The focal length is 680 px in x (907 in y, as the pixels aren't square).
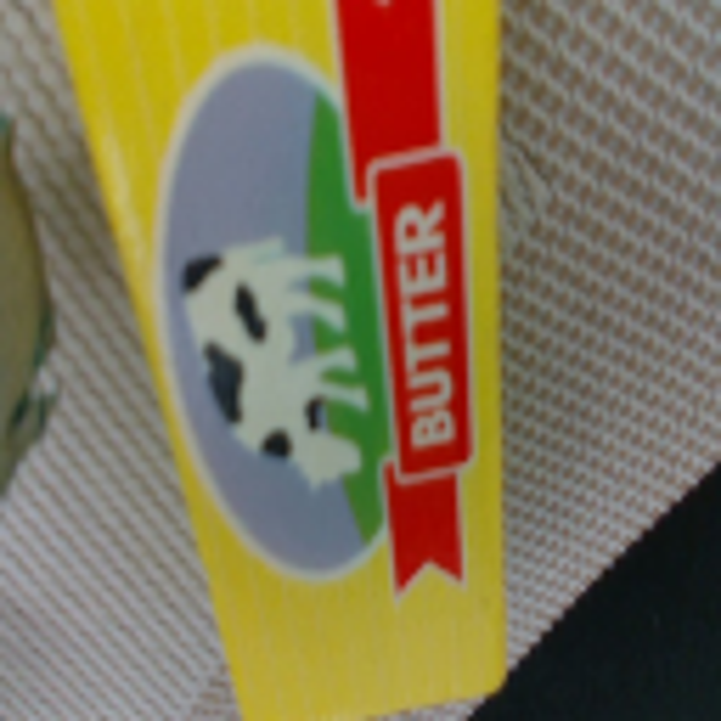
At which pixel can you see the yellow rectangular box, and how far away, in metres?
(312, 340), 0.069 metres

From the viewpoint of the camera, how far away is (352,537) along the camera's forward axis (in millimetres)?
79

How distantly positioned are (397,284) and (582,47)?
0.032 meters

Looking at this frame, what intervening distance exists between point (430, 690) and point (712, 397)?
1.98 inches

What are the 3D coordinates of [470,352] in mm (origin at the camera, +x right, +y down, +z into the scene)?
(11, -1, 71)

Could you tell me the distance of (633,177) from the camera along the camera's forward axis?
0.278 feet

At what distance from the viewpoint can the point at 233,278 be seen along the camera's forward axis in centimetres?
6.5

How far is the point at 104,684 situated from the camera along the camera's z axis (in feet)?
0.404

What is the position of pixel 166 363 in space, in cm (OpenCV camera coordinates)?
(-1.9, 0.0, 6.9)

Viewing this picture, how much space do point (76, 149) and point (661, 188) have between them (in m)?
0.072

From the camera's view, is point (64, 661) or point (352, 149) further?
point (64, 661)

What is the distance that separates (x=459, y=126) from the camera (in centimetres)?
6.1

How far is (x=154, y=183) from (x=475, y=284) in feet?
0.101

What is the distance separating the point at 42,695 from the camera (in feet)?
0.405

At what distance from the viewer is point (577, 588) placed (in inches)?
4.51

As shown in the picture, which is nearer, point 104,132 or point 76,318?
point 104,132

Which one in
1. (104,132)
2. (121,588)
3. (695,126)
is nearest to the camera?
(104,132)

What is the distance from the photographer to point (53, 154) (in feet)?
0.276
